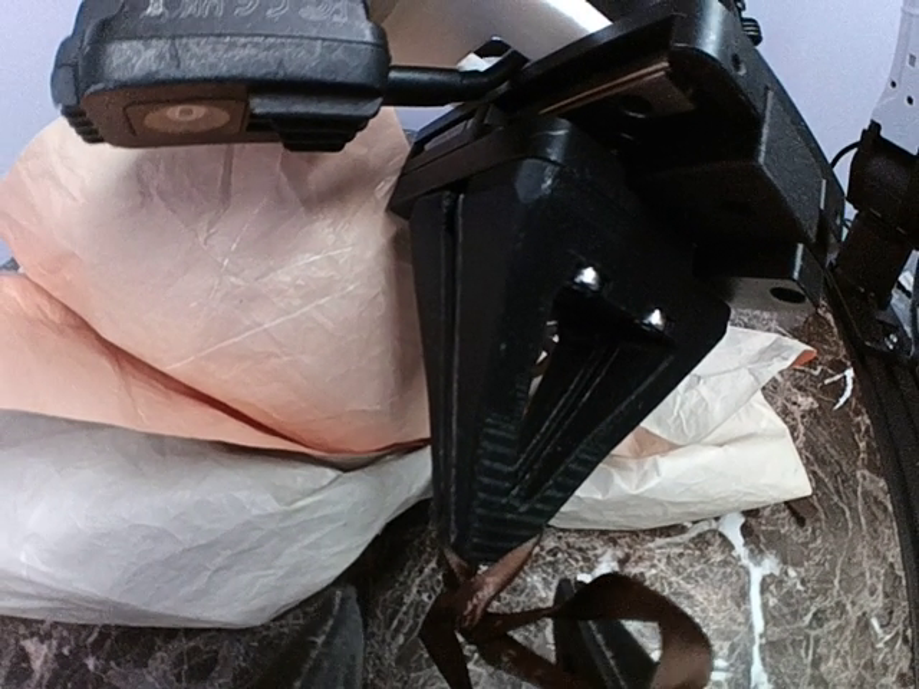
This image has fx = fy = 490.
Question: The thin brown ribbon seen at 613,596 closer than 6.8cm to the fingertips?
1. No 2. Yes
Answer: 2

